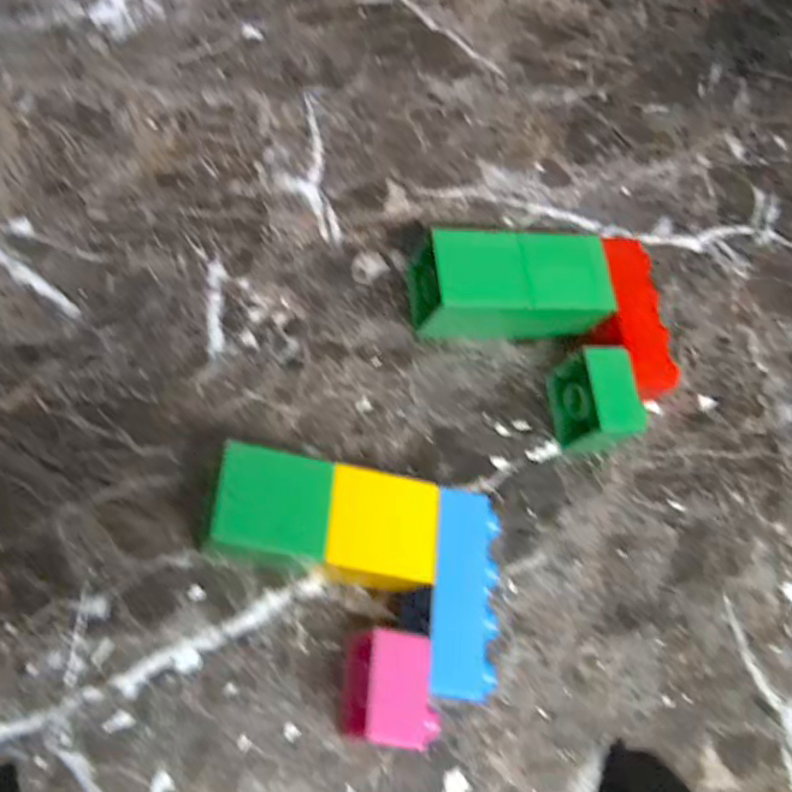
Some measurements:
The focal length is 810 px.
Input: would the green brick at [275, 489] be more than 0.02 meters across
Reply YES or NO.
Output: YES
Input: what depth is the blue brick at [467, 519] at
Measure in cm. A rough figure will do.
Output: Somewhere near 28 centimeters.
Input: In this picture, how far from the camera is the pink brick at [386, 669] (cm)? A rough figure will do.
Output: Estimated at 26 centimeters.
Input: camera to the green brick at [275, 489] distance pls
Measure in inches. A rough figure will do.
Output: Somewhere near 11 inches.
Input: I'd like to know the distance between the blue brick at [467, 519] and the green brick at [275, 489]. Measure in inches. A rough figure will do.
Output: The distance is about 3 inches.
